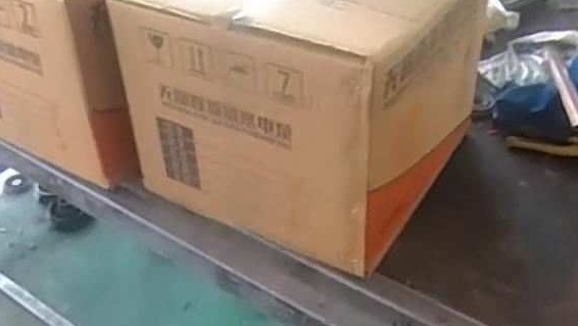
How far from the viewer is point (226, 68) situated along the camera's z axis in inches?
30.47

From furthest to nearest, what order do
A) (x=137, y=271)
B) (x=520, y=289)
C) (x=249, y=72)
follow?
1. (x=137, y=271)
2. (x=520, y=289)
3. (x=249, y=72)

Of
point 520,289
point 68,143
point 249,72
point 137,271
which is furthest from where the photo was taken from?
point 137,271

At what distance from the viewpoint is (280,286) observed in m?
0.872

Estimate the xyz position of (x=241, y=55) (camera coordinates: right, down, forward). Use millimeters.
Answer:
(-52, -118, 748)

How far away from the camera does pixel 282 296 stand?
841mm

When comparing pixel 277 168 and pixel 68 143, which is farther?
pixel 68 143

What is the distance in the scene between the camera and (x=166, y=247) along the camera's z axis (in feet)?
3.088

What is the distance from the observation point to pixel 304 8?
0.757 meters

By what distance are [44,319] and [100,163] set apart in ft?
2.461

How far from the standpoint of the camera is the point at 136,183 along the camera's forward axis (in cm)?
100.9

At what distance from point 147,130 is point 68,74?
0.128 meters

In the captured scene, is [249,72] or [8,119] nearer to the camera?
[249,72]

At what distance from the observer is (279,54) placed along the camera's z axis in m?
0.718

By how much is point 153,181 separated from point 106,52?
0.204m

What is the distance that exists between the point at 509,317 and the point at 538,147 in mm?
319

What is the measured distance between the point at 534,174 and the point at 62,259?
58.24 inches

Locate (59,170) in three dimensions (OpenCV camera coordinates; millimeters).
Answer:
(-352, 11, 1049)

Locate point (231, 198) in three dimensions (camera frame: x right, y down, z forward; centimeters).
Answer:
(-7.6, 4.7, 90.8)

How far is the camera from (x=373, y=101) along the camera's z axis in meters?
0.709

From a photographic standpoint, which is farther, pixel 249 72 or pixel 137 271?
pixel 137 271

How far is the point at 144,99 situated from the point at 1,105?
0.994ft

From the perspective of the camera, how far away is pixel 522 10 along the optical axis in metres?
1.381
